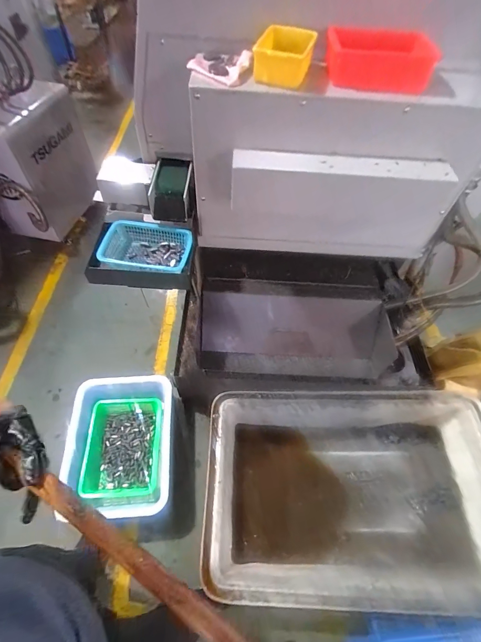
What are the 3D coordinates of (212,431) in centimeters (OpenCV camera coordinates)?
(-10.2, 41.0, 119.9)

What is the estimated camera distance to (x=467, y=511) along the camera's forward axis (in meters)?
1.12

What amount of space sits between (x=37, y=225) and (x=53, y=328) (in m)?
0.52

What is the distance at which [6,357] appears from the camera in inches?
58.71

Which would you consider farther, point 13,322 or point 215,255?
point 13,322

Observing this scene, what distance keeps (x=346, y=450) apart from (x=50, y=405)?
4.054ft

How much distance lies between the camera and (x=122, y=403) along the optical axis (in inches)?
51.37

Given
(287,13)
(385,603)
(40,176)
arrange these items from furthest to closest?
(40,176), (385,603), (287,13)

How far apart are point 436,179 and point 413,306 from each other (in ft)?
1.99

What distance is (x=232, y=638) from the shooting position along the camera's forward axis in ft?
1.48

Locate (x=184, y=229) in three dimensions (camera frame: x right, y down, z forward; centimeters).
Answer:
(-15.6, -25.3, 90.0)

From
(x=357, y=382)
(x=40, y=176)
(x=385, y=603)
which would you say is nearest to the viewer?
(x=385, y=603)

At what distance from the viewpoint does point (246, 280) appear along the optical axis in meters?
1.03

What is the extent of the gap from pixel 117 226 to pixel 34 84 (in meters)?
1.29

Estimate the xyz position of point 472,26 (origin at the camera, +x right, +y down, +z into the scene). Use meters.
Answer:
(0.477, -0.607, 0.666)

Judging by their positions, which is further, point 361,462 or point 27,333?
point 27,333

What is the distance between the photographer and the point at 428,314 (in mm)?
1256

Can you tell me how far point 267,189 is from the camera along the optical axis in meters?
0.72

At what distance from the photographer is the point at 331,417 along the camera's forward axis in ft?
4.27

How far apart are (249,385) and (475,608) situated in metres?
0.87

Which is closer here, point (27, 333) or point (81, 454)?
point (81, 454)

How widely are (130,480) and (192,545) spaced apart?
0.32 metres

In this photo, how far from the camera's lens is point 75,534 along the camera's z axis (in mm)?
981
